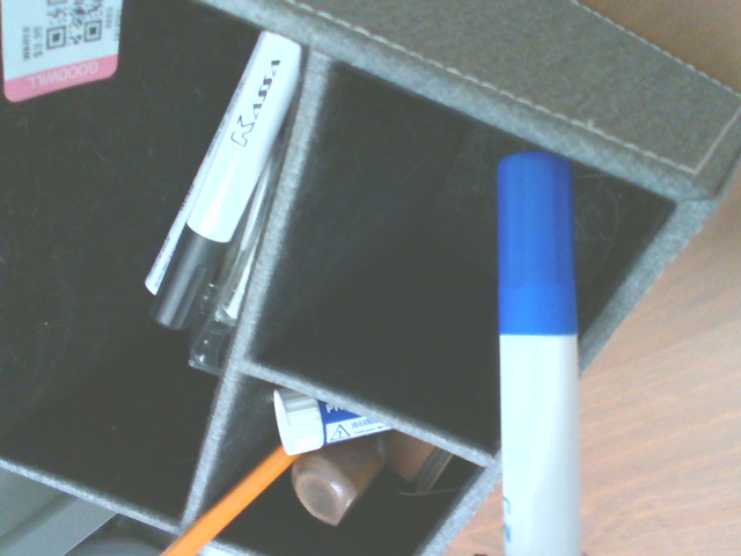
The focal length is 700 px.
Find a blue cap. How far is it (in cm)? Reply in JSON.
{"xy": [534, 180], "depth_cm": 13.0}
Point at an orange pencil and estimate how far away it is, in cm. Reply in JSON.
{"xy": [229, 506], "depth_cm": 21.2}
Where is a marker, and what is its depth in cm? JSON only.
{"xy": [206, 220], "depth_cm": 21.4}
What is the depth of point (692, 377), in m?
0.216
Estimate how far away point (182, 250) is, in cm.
22.0
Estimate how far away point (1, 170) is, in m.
0.169
